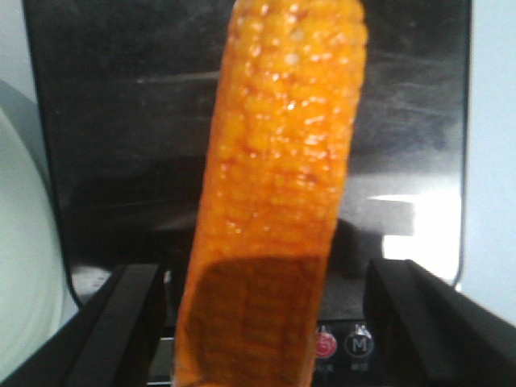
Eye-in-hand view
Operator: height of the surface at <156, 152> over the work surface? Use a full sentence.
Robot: Measured up from the work surface, the surface at <156, 152> is at 1.4 inches.
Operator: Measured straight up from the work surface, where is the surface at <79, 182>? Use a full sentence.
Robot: The surface at <79, 182> is 1.4 inches above the work surface.
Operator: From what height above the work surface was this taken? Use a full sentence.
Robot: The lens's height over the work surface is 6.6 inches.
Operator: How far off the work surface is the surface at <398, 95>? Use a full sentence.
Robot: Measured up from the work surface, the surface at <398, 95> is at 1.5 inches.
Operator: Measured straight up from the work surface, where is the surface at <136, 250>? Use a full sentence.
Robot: The surface at <136, 250> is 1.4 inches above the work surface.
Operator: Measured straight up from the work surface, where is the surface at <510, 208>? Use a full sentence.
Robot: The surface at <510, 208> is 0.0 inches above the work surface.
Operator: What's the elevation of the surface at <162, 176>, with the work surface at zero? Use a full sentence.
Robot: Measured up from the work surface, the surface at <162, 176> is at 1.4 inches.
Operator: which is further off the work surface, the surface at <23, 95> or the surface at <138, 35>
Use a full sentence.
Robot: Of the surface at <23, 95> and the surface at <138, 35>, the surface at <138, 35> is higher.
